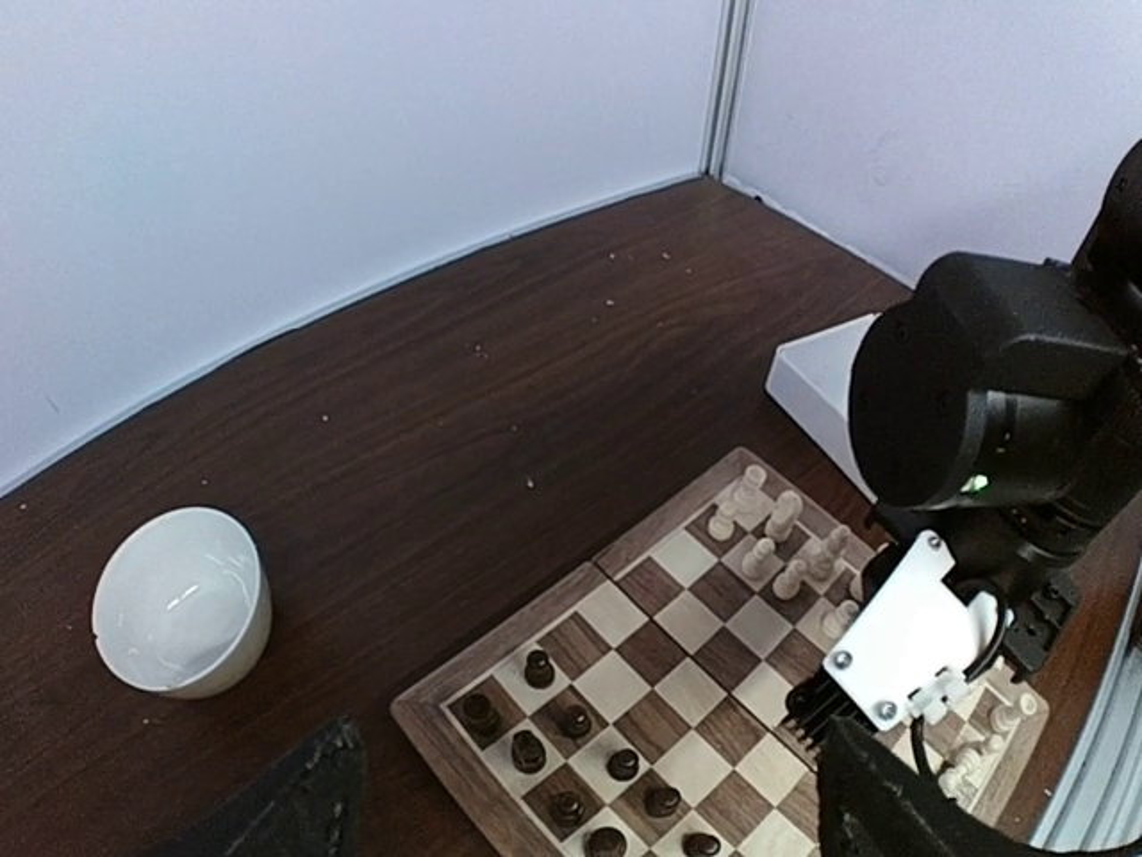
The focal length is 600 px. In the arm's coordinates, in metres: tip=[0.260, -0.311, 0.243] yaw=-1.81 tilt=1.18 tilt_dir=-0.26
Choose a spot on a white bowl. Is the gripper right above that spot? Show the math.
White bowl: at (179, 599)
Going straight down, the gripper lands at: (569, 856)
Gap right in the image ≈ -0.251 m
Gap up in the image ≈ 0.115 m
Image right, in the arm's axes = (cos(yaw), sin(yaw)) = (cos(-1.81), sin(-1.81)) = (-0.237, -0.972)
Image up, in the arm's axes = (-sin(yaw), cos(yaw)) = (0.972, -0.237)
Move = gap right · image right + gap up · image up = -0.251 · (-0.237, -0.972) + 0.115 · (0.972, -0.237) = (0.171, 0.217) m
Goal = tip + move = (0.260, -0.311) + (0.171, 0.217) = (0.431, -0.094) m
Distance to move = √(0.171² + 0.217²) = 0.276 m
Lined up (within 0.02 m)? 0.276 ≥ 0.02, so no
